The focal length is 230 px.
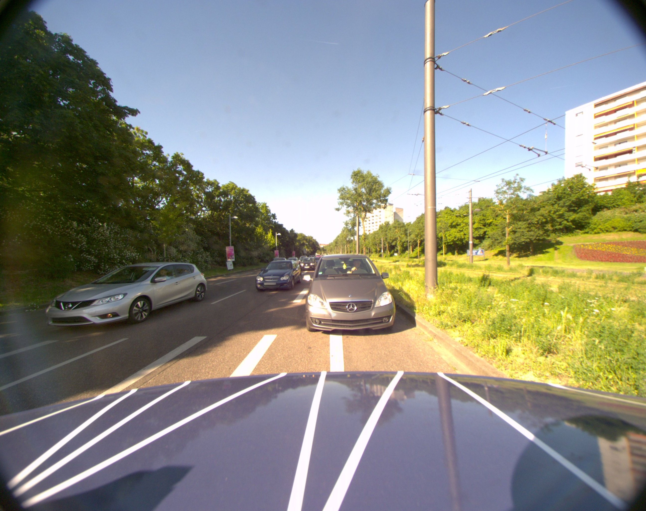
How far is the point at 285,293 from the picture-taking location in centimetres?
1037

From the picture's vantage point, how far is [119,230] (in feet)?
58.4

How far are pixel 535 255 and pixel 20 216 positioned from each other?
52601mm

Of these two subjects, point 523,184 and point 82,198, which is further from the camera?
point 523,184

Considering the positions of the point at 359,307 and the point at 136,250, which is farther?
the point at 136,250

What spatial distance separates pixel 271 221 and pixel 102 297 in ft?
175

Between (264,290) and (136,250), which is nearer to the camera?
(264,290)

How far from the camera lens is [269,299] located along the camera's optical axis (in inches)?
359

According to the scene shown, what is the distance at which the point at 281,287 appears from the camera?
10046 millimetres

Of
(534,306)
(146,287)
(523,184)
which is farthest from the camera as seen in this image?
(523,184)

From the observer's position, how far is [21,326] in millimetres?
6324

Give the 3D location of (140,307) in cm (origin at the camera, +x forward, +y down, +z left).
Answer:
(585, 127, 474)

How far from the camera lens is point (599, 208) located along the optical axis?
120 ft

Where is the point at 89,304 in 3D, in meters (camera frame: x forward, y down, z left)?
(5.08, 1.03, 5.25)

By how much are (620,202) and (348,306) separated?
5694 cm

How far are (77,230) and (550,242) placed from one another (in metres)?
56.5

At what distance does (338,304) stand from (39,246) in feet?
57.3

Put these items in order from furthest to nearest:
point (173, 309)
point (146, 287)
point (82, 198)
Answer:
point (82, 198) → point (173, 309) → point (146, 287)

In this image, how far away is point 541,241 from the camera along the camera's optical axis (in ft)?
124

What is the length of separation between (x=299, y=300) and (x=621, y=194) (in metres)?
56.7

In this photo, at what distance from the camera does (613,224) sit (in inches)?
1293

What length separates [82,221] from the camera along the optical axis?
1531cm

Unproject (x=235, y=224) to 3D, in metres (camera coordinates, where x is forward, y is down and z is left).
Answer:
(33.08, -4.86, 13.00)
